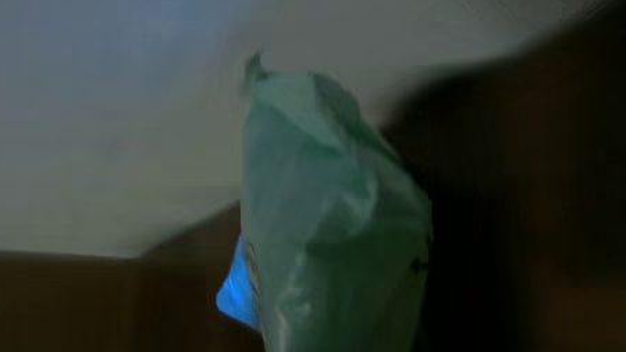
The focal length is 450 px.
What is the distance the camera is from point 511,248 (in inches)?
7.98

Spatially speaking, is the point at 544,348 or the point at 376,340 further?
the point at 544,348

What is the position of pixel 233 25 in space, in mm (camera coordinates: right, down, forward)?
(-34, -65, 198)

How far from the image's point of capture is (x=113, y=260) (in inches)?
34.37

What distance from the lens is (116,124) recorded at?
0.998ft

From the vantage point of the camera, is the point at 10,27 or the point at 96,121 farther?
the point at 96,121

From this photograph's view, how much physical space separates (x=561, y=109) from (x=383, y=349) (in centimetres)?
17.1

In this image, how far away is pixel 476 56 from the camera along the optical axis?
0.22 m

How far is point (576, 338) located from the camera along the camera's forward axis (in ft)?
0.56

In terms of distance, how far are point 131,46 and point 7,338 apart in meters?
0.78

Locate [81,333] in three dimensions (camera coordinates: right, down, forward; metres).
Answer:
(-0.414, 0.282, 0.821)

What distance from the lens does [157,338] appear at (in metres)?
0.67

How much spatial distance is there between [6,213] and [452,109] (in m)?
0.56

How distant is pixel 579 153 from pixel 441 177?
76mm

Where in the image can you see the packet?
[333, 278]

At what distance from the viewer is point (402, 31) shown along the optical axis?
0.20 m

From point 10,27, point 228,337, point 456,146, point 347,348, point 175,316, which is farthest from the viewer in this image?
point 175,316

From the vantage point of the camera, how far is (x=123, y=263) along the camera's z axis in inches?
34.60
